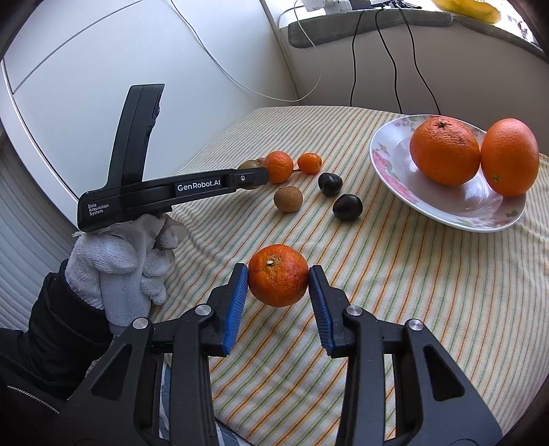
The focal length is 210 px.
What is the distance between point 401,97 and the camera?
1.180 ft

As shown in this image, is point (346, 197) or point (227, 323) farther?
point (346, 197)

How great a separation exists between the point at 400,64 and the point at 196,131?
0.467m

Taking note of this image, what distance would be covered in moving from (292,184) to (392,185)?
12.0 cm

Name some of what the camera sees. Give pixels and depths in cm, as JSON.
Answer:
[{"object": "white floral plate", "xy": [391, 171], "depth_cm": 17.2}, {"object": "small brown fruit", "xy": [288, 199], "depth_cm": 20.0}, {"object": "orange tangerine", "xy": [278, 274], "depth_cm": 11.4}]

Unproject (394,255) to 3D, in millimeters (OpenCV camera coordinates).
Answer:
(92, 30, 143)

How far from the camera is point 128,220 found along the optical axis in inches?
4.82

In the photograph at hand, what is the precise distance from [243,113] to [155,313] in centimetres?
46.3

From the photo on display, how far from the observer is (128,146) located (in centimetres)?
11.6

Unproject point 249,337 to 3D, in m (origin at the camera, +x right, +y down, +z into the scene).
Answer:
(-0.019, 0.090, 0.139)

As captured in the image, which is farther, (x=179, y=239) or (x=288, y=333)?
(x=179, y=239)

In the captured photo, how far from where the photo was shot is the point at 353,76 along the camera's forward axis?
398 mm

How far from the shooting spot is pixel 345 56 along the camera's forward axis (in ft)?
1.210

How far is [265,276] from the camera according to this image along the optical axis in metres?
0.114

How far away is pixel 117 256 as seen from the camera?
0.410ft

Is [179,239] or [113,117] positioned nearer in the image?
[179,239]

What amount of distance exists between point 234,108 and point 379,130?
1.197 feet

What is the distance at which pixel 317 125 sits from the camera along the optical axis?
0.317m
